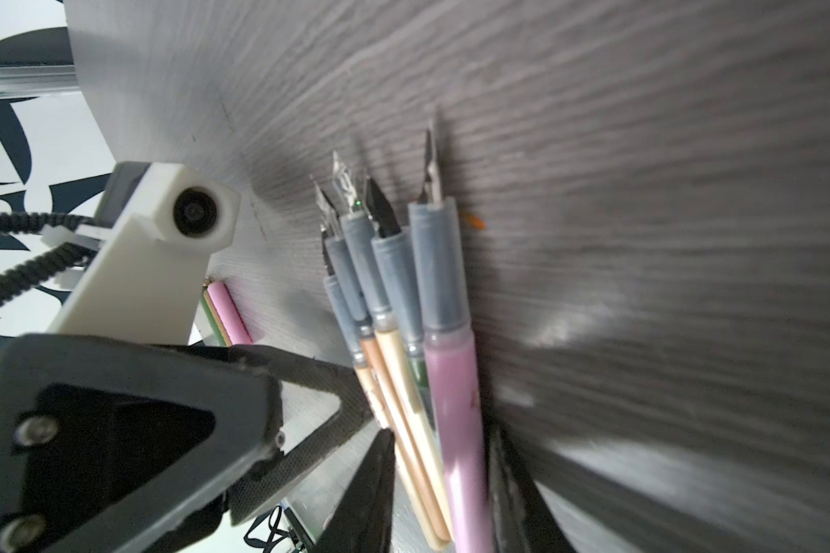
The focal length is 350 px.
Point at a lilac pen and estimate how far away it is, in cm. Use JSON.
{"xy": [450, 346], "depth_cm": 7.6}
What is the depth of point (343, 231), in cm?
9.0
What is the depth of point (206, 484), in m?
0.083
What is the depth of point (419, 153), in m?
0.076
